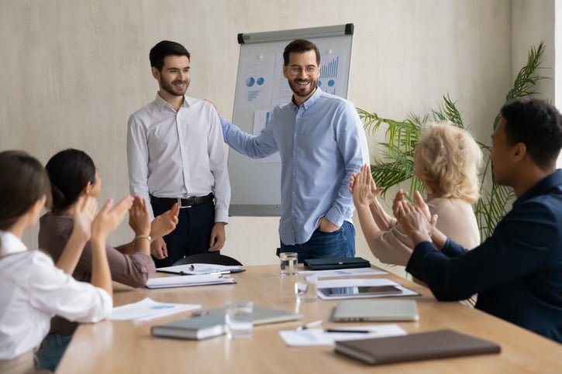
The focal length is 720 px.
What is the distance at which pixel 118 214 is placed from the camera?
2404 millimetres

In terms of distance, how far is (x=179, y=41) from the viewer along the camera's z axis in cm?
578

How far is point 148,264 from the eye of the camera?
2822 millimetres

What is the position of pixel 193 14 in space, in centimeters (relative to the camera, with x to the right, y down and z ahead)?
(-71, -139, 578)

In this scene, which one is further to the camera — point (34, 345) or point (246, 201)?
point (246, 201)

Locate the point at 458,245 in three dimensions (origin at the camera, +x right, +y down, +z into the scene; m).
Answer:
(0.64, 0.21, 2.60)

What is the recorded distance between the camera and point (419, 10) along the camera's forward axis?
597 cm

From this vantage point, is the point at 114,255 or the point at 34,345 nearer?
the point at 34,345

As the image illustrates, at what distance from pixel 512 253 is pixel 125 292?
1.47 metres

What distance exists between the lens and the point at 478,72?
6043 mm

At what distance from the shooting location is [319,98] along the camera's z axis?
14.0 ft

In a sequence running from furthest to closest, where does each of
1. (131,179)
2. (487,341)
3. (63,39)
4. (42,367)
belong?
1. (63,39)
2. (131,179)
3. (42,367)
4. (487,341)

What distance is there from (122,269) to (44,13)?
3599 mm

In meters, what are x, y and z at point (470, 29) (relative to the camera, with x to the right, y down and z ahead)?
(1.59, -1.33, 6.02)

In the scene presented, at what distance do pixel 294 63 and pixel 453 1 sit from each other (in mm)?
2395

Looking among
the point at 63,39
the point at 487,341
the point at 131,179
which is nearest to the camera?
the point at 487,341

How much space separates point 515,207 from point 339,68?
2.88 metres

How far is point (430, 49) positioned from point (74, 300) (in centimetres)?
461

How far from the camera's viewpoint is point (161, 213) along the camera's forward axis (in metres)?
4.41

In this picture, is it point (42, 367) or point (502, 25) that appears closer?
point (42, 367)

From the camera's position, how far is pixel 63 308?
2.01 metres

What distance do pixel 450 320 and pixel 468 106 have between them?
4277mm

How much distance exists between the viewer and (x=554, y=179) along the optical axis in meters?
2.23
